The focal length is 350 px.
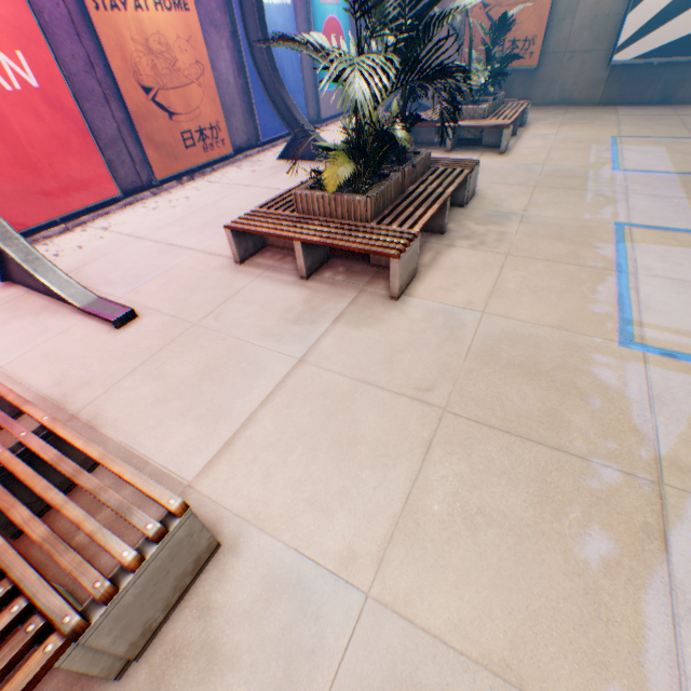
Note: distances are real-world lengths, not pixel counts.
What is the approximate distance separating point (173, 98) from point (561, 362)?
961cm

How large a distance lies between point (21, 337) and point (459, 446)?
204 inches

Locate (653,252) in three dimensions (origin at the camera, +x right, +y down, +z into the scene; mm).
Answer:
(4123, -1249, 4621)

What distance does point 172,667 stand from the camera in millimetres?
1839

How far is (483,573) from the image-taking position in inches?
80.7

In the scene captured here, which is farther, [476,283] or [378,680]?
[476,283]

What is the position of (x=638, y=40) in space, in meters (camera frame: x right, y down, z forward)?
(8.92, -9.28, 10.52)

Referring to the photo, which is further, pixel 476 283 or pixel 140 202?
pixel 140 202

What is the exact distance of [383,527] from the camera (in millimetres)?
2285

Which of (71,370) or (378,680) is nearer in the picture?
(378,680)

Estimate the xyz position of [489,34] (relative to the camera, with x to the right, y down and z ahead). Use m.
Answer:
(3.44, -7.43, 8.24)

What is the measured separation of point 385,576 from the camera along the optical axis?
2078 mm

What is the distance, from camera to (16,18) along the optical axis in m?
5.50

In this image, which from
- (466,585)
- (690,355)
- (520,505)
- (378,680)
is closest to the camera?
(378,680)

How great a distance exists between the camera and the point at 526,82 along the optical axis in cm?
1294

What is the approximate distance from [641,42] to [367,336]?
47.0 ft

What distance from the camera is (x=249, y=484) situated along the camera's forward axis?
8.47 feet

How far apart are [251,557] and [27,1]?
29.1 feet

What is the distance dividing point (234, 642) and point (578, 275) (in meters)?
4.96

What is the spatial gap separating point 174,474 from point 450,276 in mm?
3798

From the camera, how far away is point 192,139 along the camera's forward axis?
8.63 meters

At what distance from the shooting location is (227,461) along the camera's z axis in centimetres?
274

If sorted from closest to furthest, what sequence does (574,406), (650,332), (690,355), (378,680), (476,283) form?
1. (378,680)
2. (574,406)
3. (690,355)
4. (650,332)
5. (476,283)
